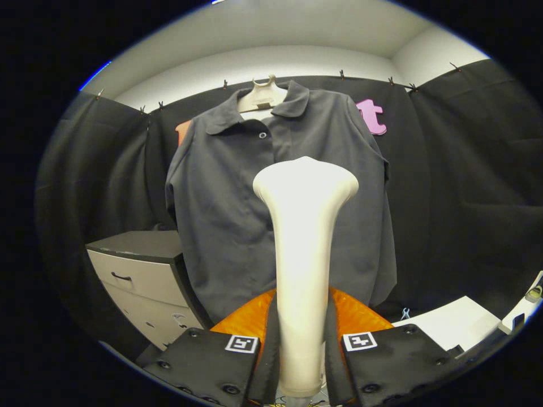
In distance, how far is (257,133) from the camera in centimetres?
32.4

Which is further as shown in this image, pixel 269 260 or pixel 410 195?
pixel 410 195

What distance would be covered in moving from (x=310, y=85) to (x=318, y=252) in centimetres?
114.0

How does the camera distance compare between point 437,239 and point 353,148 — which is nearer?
point 353,148

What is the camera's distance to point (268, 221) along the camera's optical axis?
32.2 centimetres

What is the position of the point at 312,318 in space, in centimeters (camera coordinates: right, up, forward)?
(2.1, -7.9, 8.5)

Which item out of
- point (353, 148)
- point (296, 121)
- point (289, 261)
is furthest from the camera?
point (296, 121)

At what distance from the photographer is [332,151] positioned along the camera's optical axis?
309mm

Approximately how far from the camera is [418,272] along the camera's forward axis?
72.9 cm

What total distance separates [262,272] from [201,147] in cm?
31.6

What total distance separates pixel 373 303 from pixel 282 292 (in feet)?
1.196

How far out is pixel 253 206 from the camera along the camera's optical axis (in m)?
0.331

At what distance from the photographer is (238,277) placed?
0.327 m

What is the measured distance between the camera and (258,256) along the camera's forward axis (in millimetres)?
326

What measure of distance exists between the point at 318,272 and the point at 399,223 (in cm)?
94.0

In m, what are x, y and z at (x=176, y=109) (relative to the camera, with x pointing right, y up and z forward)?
(-0.722, 0.759, 0.994)

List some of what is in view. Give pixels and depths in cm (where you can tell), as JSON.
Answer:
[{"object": "dark grey shirt", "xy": [228, 192], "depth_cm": 34.4}, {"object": "drawer cabinet", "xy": [143, 277]}, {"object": "cream-white garment steamer", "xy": [303, 248], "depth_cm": 11.3}]

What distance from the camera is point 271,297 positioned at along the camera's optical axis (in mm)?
112
